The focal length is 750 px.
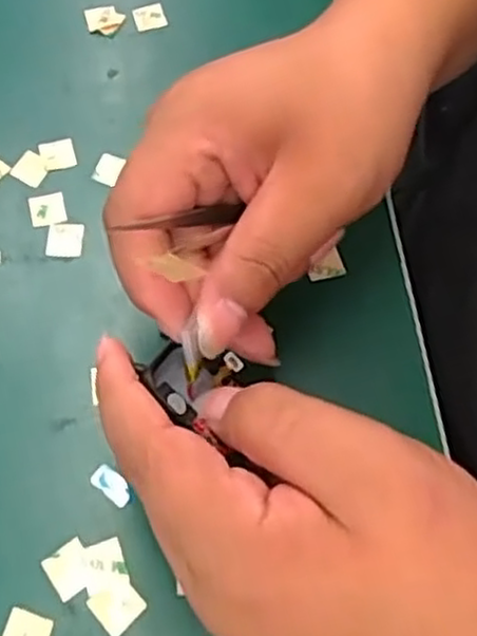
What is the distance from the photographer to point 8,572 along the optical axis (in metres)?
0.27

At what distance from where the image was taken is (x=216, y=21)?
36.7 centimetres

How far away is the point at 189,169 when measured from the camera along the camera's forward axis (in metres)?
0.23

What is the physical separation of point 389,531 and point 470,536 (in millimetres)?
20

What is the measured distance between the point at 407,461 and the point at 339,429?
0.062 feet

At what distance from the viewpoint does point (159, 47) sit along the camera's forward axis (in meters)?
0.36

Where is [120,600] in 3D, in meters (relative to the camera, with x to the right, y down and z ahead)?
(-0.042, 0.096, 0.272)

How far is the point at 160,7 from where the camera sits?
0.37m

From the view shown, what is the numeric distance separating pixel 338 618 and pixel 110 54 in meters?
0.27

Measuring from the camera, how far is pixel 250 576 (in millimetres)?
210

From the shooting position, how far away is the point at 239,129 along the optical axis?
0.755 ft

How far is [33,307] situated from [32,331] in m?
0.01

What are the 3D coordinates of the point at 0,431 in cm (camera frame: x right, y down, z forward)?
(-9.3, 4.3, 28.9)

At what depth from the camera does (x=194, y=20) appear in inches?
14.44

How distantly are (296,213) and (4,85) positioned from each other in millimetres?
188

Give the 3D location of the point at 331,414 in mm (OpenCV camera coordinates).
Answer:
(25, 26, 223)

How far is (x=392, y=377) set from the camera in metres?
0.32
